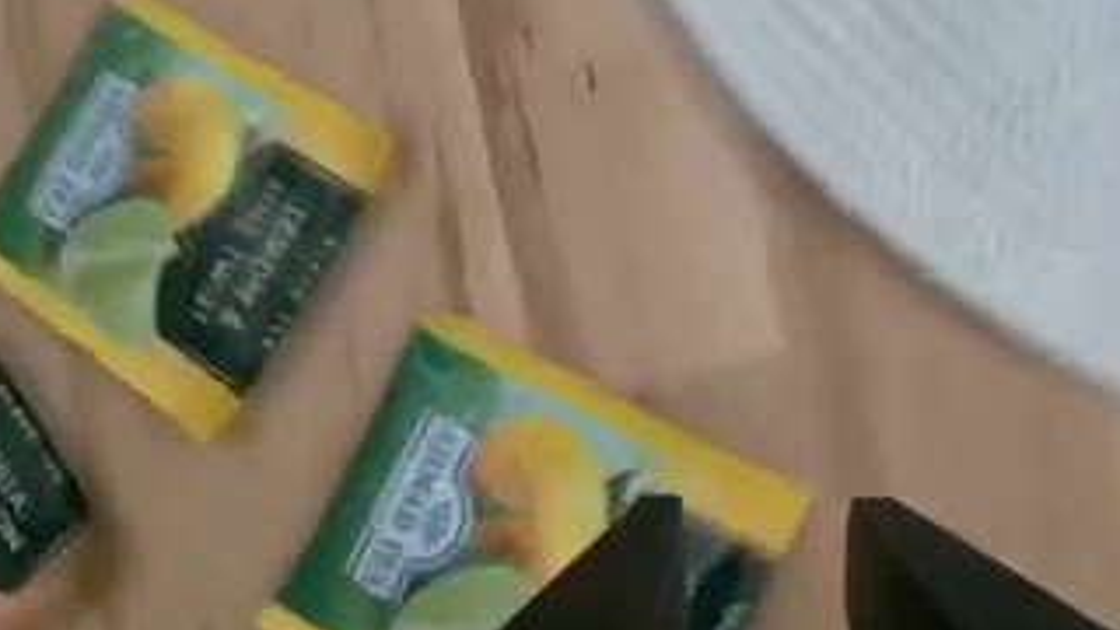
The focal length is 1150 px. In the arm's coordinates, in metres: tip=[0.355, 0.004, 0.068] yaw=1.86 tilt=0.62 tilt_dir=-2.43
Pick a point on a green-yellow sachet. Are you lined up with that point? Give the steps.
Green-yellow sachet: pixel (533, 537)
Going straight down, the gripper lands at: (880, 559)
Error right in the picture ~ -0.057 m
Error up in the picture ~ 0.004 m
Picture right, in the arm's axes = (cos(yaw), sin(yaw)) = (cos(1.86), sin(1.86)) = (-0.285, 0.958)
Picture up, in the arm's axes = (-sin(yaw), cos(yaw)) = (-0.958, -0.285)
Move = error right * picture right + error up * picture up = -0.057 * (-0.285, 0.958) + 0.004 * (-0.958, -0.285) = (0.012, -0.056) m
New position = tip + move = (0.355, 0.004) + (0.012, -0.056) = (0.367, -0.052) m
Distance to move = sqrt(0.012**2 + (-0.056)**2) = 0.057 m
Lined up (within 0.02 m)? 0.057 >= 0.02, so no
